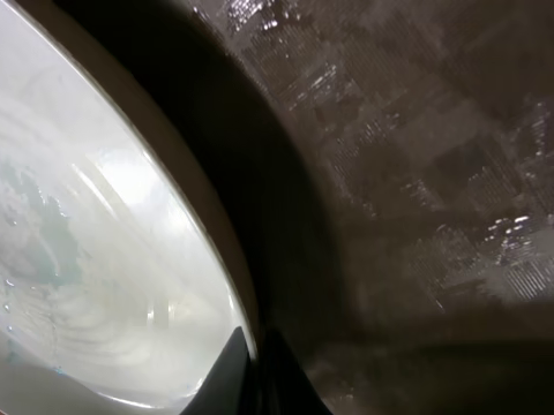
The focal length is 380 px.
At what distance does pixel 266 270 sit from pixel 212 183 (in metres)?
0.025

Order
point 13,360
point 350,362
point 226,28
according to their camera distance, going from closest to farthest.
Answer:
point 226,28 → point 350,362 → point 13,360

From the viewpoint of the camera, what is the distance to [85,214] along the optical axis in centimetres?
9.5

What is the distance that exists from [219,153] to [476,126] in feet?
0.157

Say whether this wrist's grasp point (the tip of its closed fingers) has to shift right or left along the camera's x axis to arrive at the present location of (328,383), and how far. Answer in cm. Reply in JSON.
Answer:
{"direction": "right", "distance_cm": 2.0}

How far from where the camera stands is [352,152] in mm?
70

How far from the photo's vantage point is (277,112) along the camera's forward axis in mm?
71

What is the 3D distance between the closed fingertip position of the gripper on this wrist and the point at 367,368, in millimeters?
29

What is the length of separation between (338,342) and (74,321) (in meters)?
0.091

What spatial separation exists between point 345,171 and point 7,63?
7.6 cm

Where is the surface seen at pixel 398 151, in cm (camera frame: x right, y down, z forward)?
(2.1, -1.0, 6.7)

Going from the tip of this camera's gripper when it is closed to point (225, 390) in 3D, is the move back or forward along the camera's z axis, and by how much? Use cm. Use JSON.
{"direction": "back", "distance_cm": 3.3}

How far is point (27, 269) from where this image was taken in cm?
12.0

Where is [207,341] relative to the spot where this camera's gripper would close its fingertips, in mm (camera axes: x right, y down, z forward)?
(-14, 3, 8)

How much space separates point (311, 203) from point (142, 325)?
2.68 inches

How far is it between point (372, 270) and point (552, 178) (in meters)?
0.036

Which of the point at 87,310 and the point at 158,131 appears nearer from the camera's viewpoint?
the point at 158,131

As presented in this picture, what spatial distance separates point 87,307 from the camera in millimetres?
117

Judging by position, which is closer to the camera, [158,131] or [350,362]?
[158,131]

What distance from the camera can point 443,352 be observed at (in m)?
0.086

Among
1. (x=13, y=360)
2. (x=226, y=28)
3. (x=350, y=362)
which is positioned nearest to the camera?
(x=226, y=28)

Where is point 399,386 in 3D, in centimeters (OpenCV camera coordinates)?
(3.1, 4.6, 9.7)

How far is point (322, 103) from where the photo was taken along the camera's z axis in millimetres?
67

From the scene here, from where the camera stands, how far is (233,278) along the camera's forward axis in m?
0.076

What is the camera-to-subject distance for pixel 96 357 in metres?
0.132

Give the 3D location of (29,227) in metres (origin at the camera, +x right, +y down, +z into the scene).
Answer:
(-0.074, 0.006, 0.107)

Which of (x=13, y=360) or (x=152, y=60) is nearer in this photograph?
(x=152, y=60)
